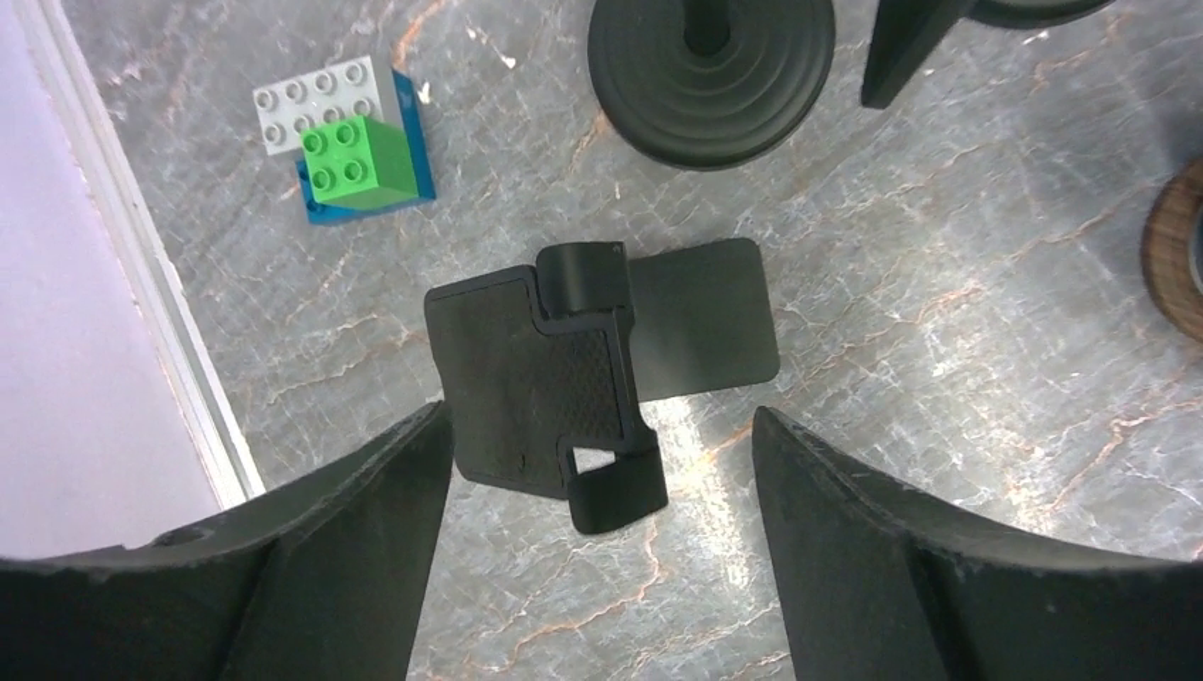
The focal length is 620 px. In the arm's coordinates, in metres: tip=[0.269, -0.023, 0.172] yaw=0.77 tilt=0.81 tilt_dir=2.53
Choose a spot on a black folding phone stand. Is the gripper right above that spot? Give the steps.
Black folding phone stand: pixel (586, 332)
Where the gripper would land: (604, 417)
Error right in the picture ≈ -0.005 m
Error up in the picture ≈ 0.021 m
Picture right, in the arm's axes = (cos(yaw), sin(yaw)) = (cos(0.77), sin(0.77)) = (0.718, 0.696)
Picture up, in the arm's axes = (-sin(yaw), cos(yaw)) = (-0.696, 0.718)
Move = error right × picture right + error up × picture up = -0.005 × (0.718, 0.696) + 0.021 × (-0.696, 0.718) = (-0.018, 0.012) m
New position = tip + move = (0.269, -0.023) + (-0.018, 0.012) = (0.251, -0.011) m
Length of the move = √((-0.018)² + 0.012²) = 0.022 m
Lined up (within 0.02 m)? 0.022 ≥ 0.02, so no
